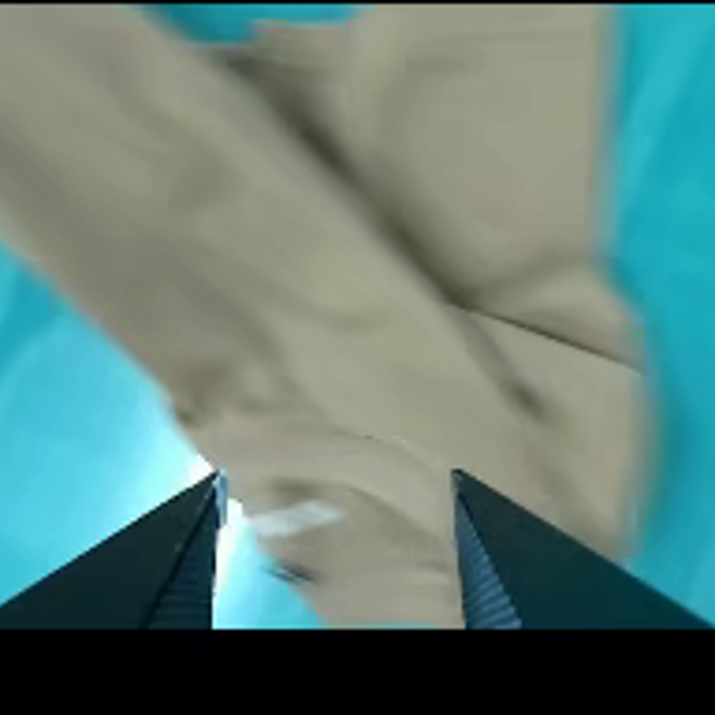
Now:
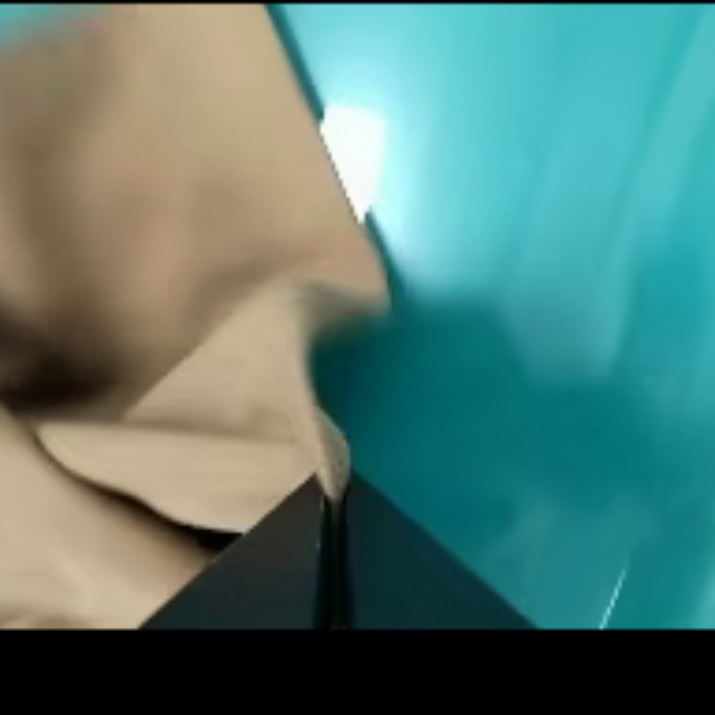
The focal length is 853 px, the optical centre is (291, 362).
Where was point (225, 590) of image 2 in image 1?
on the gripper
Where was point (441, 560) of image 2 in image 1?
on the gripper
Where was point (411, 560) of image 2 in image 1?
on the gripper
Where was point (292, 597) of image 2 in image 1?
on the gripper
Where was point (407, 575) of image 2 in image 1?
on the gripper
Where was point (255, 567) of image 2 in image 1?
on the gripper
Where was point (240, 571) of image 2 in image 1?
on the gripper
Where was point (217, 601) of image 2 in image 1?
on the gripper
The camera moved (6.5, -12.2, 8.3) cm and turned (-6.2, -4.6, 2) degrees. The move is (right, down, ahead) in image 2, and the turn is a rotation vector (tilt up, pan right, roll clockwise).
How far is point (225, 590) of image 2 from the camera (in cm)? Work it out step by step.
Same point in image 1: it moves with the camera, so can't triangulate
Depth by eye ≈ 11.3 cm
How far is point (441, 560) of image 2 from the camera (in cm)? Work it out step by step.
Same point in image 1: it moves with the camera, so can't triangulate
Depth by eye ≈ 12.5 cm
